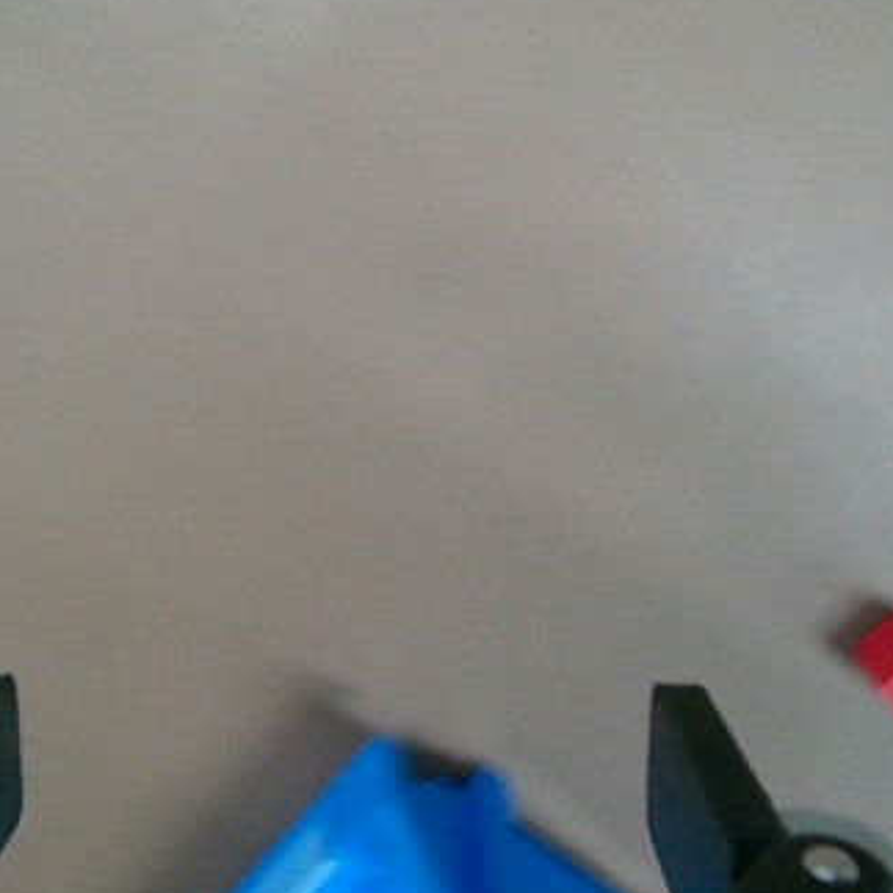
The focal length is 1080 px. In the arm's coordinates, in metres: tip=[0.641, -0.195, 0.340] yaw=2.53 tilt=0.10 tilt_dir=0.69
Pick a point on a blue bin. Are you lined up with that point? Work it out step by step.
Blue bin: pixel (429, 880)
Spot straight below the gripper: (400, 353)
Gap right in the picture ≈ 0.011 m
Gap up in the picture ≈ -0.204 m
Picture right, in the arm's axes = (cos(yaw), sin(yaw)) = (cos(2.53), sin(2.53)) = (-0.819, 0.574)
Picture up, in the arm's axes = (-sin(yaw), cos(yaw)) = (-0.574, -0.819)
Move = gap right · picture right + gap up · picture up = 0.011 · (-0.819, 0.574) + (-0.204) · (-0.574, -0.819) = (0.108, 0.173) m
Target = tip + move = (0.641, -0.195) + (0.108, 0.173) = (0.749, -0.022) m
Distance to move = √(0.108² + 0.173²) = 0.204 m
Lined up (within 0.02 m)? 0.204 ≥ 0.02, so no
